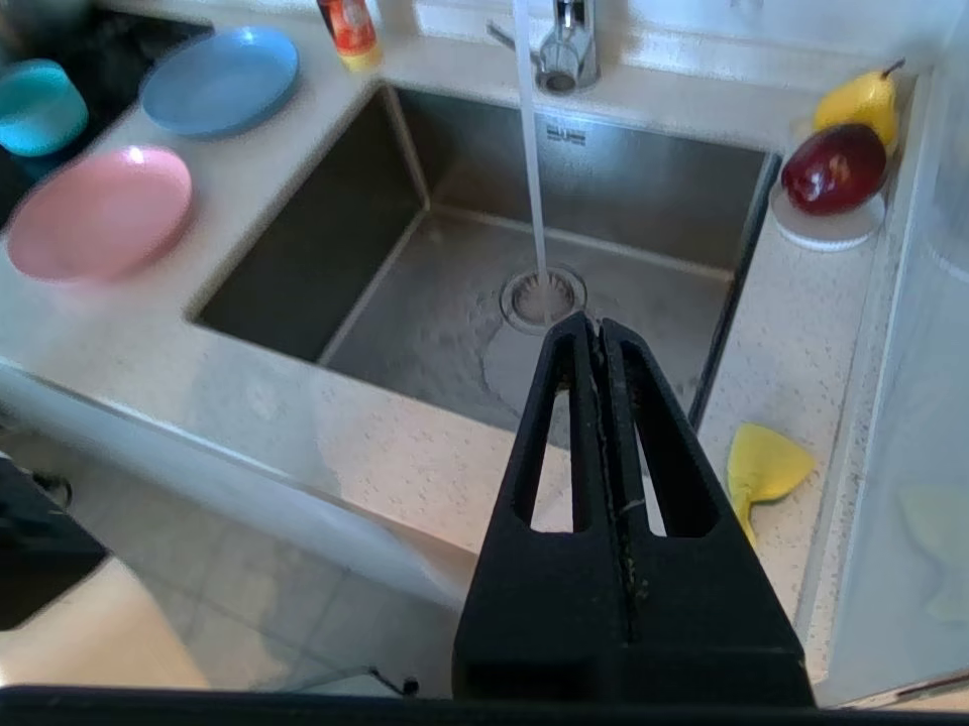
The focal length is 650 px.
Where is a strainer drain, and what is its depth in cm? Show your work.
Position in the image: (524, 300)
Endpoints: (506, 317), (577, 275)
Span in pixels = sqrt((577 - 506)**2 + (317 - 275)**2) = 82 px
Physical span ~ 11.3 cm
Distance from the camera = focal length * physical span / span in pixels = 650 * 11.3 / 82 = 89.6 cm
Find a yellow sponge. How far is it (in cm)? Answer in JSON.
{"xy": [770, 465], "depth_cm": 48.8}
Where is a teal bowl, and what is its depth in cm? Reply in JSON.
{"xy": [26, 107], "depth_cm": 83.3}
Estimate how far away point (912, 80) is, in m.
0.650
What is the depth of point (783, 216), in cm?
60.9
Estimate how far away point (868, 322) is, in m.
0.539
